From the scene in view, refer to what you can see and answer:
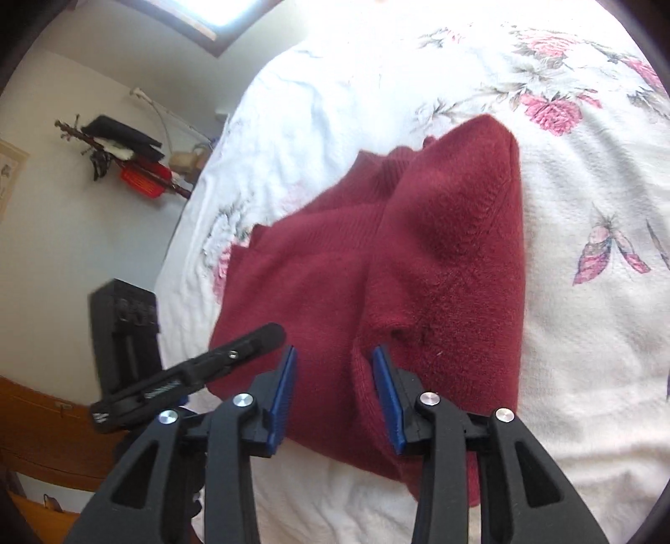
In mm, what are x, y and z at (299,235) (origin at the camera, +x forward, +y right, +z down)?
(332, -48, -64)

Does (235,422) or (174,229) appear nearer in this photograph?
(235,422)

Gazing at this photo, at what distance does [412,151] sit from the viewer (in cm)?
27.6

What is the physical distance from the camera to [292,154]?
0.484 m

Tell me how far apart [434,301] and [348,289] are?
0.108 metres

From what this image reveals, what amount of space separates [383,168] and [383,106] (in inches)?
7.53

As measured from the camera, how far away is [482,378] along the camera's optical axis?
120 mm

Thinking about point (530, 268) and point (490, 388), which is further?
point (530, 268)

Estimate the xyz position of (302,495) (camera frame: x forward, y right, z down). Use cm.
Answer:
(19.8, -3.5, 21.8)

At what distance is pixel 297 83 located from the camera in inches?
24.08

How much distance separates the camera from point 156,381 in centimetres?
11.4

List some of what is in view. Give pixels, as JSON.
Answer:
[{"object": "bedspread", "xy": [586, 377]}]

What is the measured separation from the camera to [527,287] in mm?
160

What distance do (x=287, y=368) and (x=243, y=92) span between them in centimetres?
230.9

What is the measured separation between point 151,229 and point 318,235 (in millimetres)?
2217

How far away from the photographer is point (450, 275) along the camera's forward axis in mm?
147

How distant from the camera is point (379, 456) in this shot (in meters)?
0.158

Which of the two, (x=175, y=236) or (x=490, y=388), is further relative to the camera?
(x=175, y=236)
